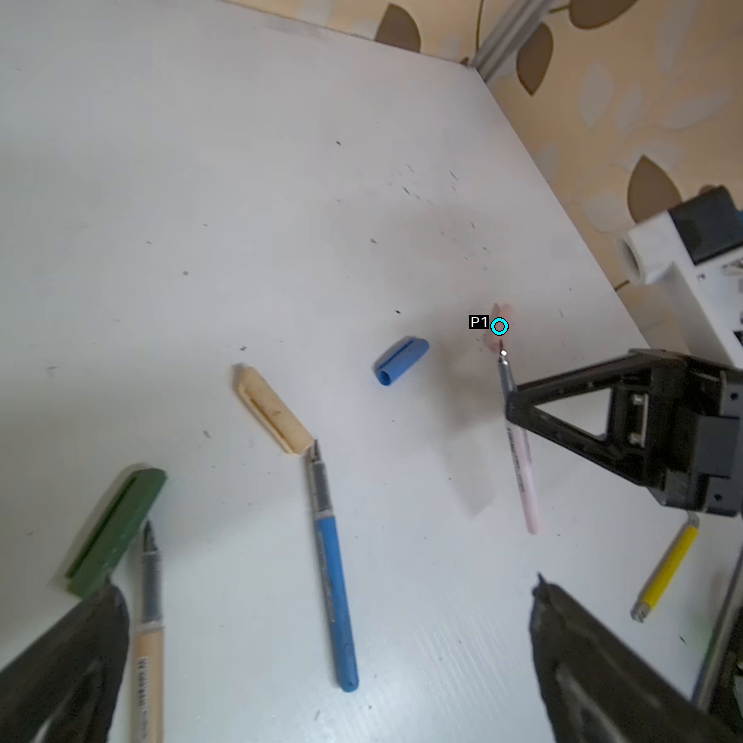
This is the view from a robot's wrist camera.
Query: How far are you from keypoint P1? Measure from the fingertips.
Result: ~14.4in
